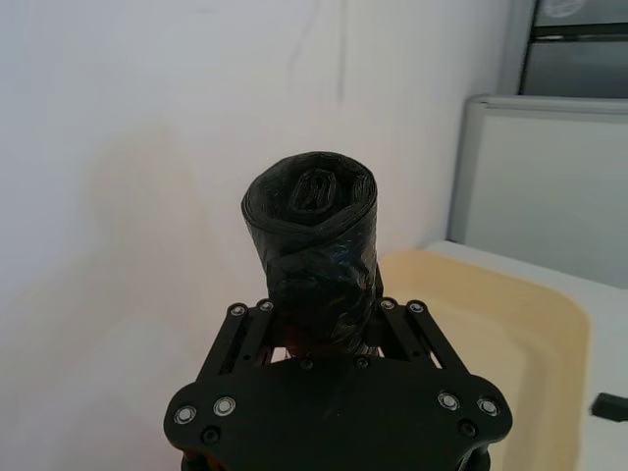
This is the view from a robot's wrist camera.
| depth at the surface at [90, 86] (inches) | 7.4 |
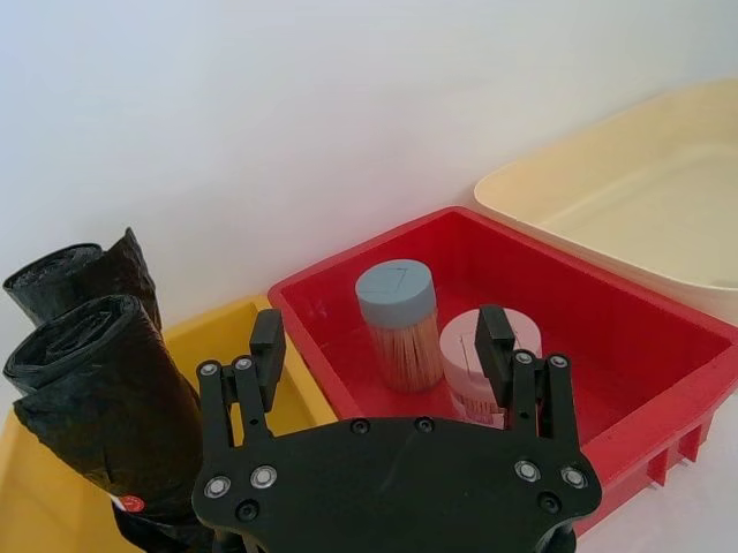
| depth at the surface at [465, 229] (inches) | 15.0 |
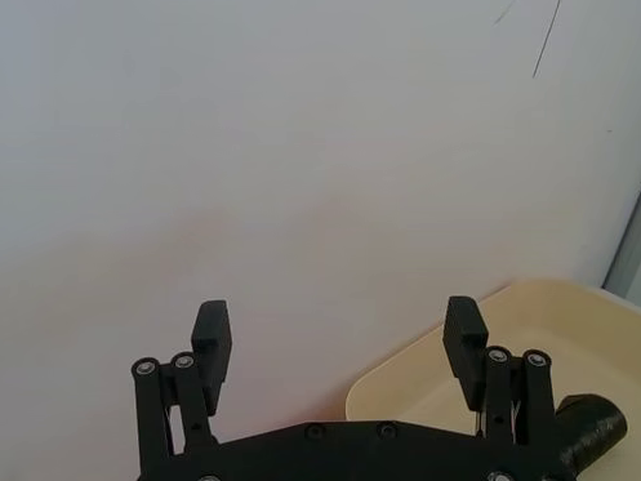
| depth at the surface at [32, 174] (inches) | 8.1 |
